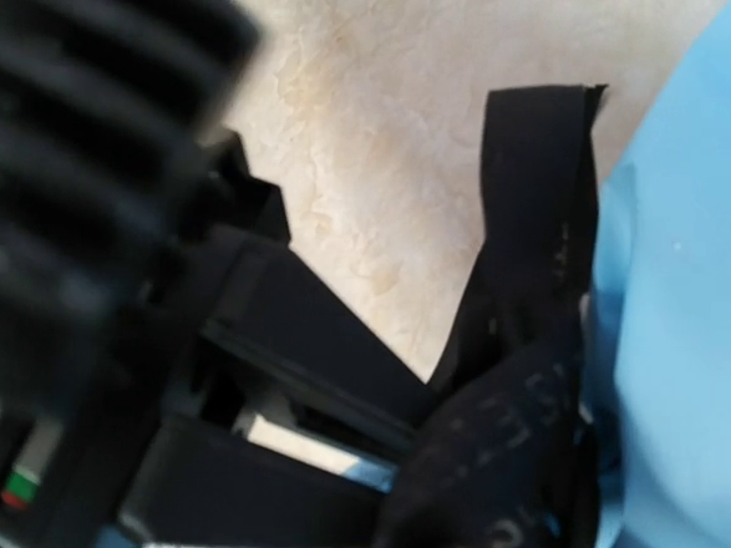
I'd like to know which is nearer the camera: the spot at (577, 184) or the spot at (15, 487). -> spot at (15, 487)
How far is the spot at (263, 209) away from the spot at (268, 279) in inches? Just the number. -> 1.3
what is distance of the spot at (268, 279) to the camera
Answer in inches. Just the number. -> 4.4
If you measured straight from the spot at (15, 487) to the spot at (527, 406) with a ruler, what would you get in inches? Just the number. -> 3.5
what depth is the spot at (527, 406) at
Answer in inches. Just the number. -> 4.1
